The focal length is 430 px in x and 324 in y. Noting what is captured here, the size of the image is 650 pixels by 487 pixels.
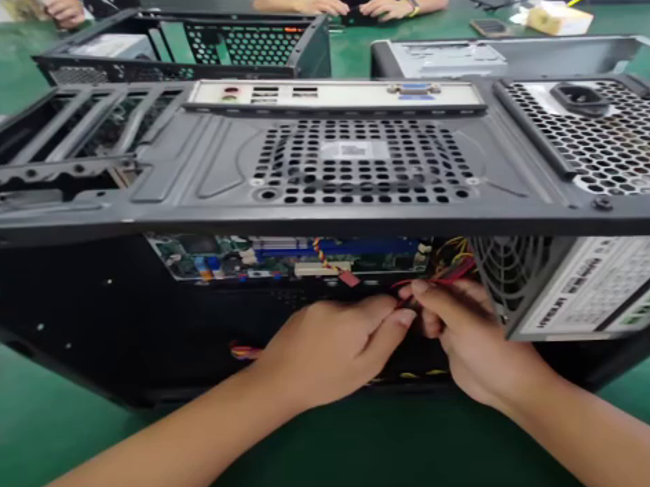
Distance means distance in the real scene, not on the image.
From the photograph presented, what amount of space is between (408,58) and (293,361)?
50.8 cm

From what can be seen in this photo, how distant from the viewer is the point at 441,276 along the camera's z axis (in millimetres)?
337

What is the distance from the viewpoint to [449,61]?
536 millimetres

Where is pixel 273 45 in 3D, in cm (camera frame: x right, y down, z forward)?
(-8.8, -45.9, 72.6)

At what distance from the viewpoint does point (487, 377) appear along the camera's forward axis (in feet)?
0.958

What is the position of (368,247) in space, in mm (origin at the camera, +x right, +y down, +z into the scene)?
(40, 4, 378)

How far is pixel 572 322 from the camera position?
22.9 cm

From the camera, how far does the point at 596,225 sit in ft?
0.477

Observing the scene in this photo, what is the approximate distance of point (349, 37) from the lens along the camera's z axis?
3.719 ft

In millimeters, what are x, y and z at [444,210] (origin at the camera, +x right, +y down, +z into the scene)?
(43, -16, 150)

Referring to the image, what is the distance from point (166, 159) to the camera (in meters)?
0.180

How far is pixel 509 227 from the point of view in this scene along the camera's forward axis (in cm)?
14.8

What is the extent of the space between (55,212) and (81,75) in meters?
0.571

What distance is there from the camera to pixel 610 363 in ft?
0.888

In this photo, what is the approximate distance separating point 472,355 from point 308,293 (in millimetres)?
188
